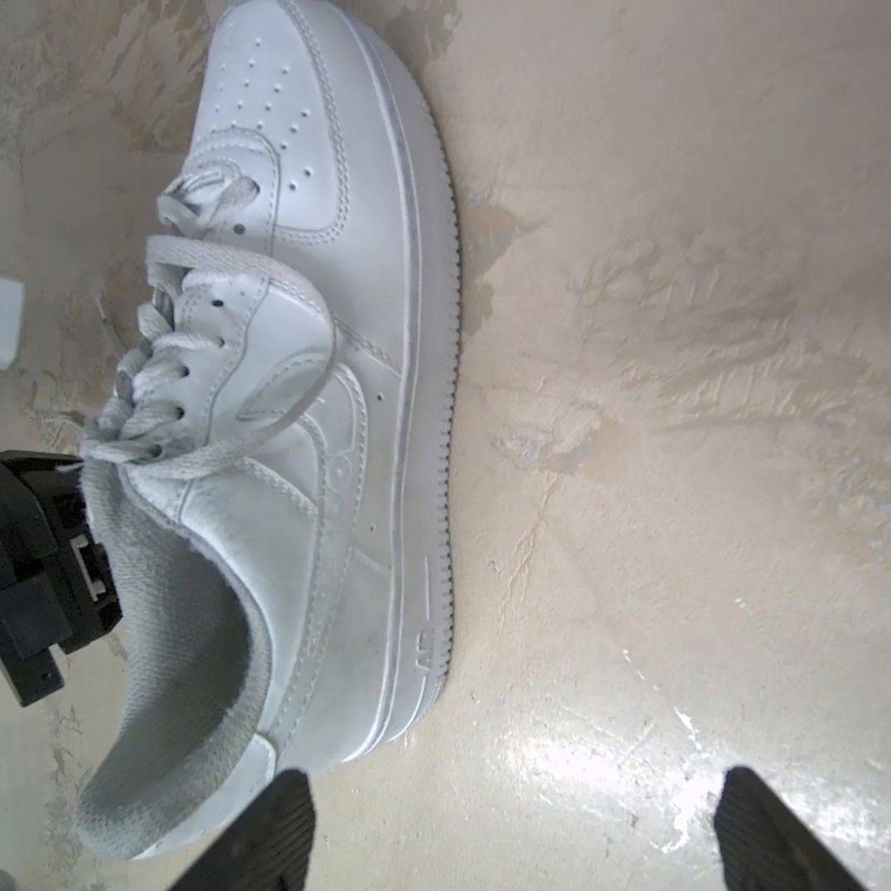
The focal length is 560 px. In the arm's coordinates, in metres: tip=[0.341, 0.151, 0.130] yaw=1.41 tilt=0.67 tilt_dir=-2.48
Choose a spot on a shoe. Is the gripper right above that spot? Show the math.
Shoe: pixel (266, 446)
Where the gripper would land: (675, 635)
Offset right in the picture ≈ -0.103 m
Offset up in the picture ≈ 0.061 m
Picture right, in the arm's axes = (cos(yaw), sin(yaw)) = (cos(1.41), sin(1.41)) = (0.160, 0.987)
Picture up, in the arm's axes = (-sin(yaw), cos(yaw)) = (-0.987, 0.160)
Move = offset right × picture right + offset up × picture up = -0.103 × (0.160, 0.987) + 0.061 × (-0.987, 0.160) = (-0.077, -0.092) m
Goal = tip + move = (0.341, 0.151) + (-0.077, -0.092) = (0.264, 0.059) m
Length of the move = √((-0.077)² + (-0.092)²) = 0.120 m
Lined up (within 0.02 m)? 0.120 ≥ 0.02, so no
